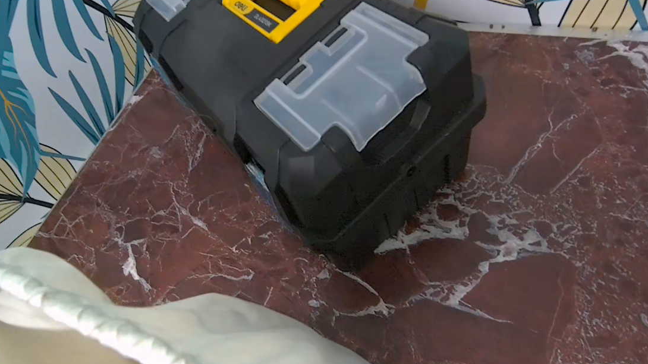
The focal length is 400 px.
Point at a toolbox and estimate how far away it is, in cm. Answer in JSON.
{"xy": [332, 82], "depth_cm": 32.4}
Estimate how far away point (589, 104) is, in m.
0.433
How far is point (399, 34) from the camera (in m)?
0.323
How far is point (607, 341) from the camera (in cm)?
33.6
